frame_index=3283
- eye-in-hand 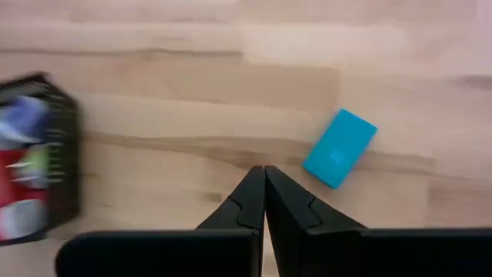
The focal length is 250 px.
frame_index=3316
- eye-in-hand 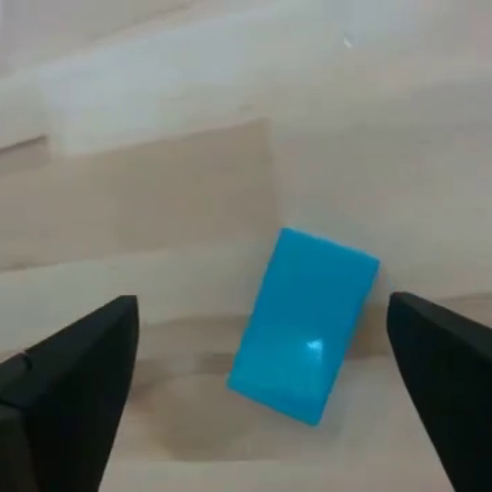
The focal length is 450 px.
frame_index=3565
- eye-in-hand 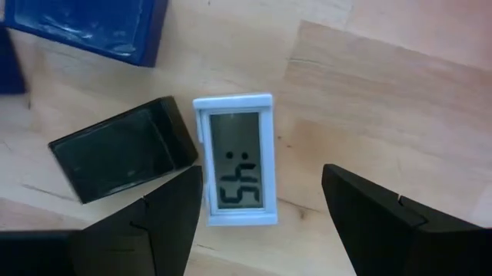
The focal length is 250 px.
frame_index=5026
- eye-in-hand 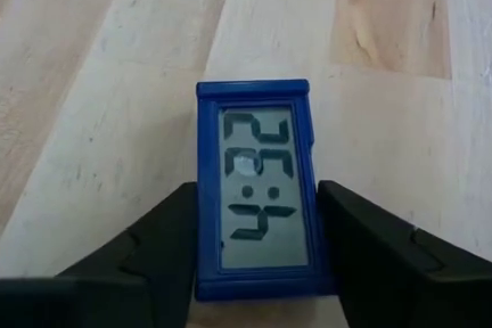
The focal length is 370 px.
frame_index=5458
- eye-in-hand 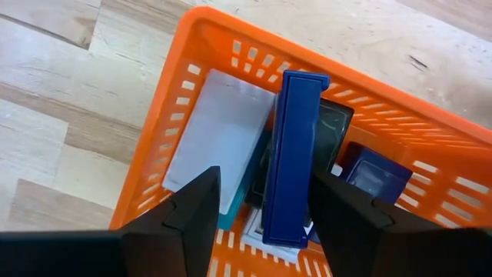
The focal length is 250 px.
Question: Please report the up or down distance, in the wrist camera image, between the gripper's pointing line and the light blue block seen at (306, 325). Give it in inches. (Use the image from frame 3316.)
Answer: Down by 1.1 inches.

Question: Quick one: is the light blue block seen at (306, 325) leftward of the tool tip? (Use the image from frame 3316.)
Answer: No.

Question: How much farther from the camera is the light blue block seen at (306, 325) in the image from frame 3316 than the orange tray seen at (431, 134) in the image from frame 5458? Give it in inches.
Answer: 1.6 inches.

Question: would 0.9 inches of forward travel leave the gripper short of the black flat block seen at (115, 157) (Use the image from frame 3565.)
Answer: No.

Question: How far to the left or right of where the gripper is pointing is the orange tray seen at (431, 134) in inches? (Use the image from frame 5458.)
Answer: Right by 3.2 inches.

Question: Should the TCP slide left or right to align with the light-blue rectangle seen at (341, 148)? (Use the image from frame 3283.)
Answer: Right.

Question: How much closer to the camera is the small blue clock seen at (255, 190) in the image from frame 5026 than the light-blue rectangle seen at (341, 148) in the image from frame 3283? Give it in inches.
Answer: 4.7 inches.

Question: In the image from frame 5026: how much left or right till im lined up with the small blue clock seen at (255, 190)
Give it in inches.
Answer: Left by 0.2 inches.

